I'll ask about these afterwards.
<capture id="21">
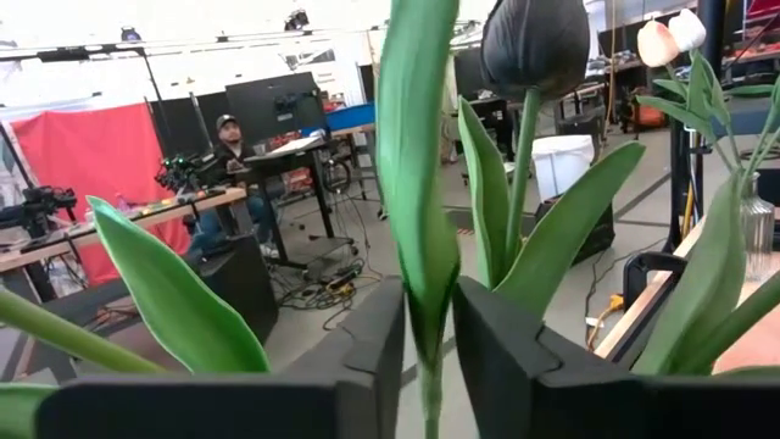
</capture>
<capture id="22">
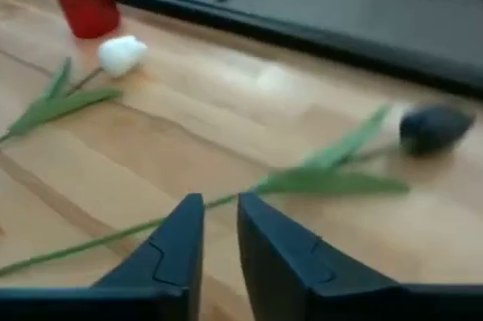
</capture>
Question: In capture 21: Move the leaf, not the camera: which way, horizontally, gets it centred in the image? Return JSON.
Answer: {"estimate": "right"}

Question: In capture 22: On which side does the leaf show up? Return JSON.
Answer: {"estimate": "right"}

